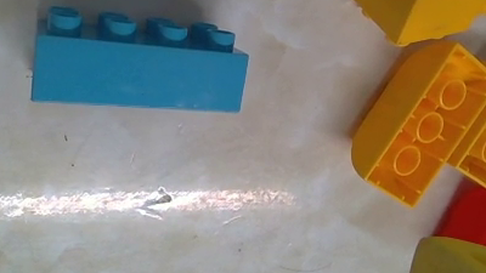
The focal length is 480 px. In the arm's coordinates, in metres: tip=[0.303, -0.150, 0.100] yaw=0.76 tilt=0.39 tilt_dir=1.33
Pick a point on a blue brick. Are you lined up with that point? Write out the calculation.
Blue brick: pixel (165, 66)
Where the gripper would land: (114, 120)
Error right in the image ≈ 0.010 m
Error up in the image ≈ 0.026 m
Image right, in the arm's axes = (cos(yaw), sin(yaw)) = (cos(0.76), sin(0.76)) = (0.725, 0.689)
Image up, in the arm's axes = (-sin(yaw), cos(yaw)) = (-0.689, 0.725)
Move = error right * image right + error up * image up = 0.010 * (0.725, 0.689) + 0.026 * (-0.689, 0.725) = (-0.011, 0.026) m
Target = tip + move = (0.303, -0.150) + (-0.011, 0.026) = (0.292, -0.124) m
Distance to move = sqrt((-0.011)^2 + 0.026^2) = 0.028 m
Lined up (within 0.02 m)? 0.028 >= 0.02, so no
